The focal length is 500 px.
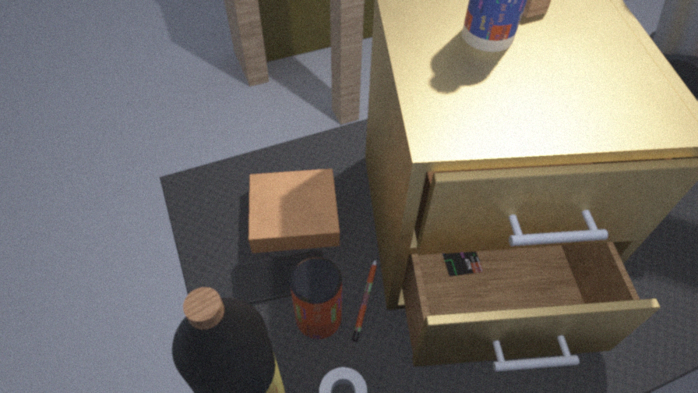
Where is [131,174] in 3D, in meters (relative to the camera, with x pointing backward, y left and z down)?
(-2.089, 0.902, -0.092)

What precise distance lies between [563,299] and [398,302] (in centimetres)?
24.4

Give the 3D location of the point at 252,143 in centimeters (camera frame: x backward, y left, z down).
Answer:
(-220.6, 42.5, -23.4)

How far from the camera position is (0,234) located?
6.240ft

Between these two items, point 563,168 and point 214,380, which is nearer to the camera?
point 214,380

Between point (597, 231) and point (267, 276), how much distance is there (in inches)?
18.00

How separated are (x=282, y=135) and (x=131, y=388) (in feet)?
3.812

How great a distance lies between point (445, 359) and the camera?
662 millimetres

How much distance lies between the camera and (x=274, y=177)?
84.0cm

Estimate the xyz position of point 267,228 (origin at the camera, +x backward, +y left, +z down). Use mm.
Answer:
(-777, 126, 50)

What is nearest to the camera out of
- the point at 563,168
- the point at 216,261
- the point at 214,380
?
the point at 214,380

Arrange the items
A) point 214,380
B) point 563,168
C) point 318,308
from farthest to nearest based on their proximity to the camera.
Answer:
1. point 318,308
2. point 563,168
3. point 214,380

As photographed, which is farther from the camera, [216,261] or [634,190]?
[216,261]

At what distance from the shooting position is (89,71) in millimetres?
2483

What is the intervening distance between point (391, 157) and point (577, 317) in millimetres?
286

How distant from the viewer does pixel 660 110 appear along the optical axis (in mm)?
531

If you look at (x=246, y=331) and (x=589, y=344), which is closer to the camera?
(x=246, y=331)

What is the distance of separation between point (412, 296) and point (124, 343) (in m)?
1.333

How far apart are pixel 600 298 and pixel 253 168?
0.590 metres

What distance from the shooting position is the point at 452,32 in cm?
60.9

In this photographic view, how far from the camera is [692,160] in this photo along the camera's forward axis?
0.511 metres

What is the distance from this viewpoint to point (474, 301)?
2.405 ft

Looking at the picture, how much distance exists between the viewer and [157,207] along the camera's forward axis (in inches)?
78.34
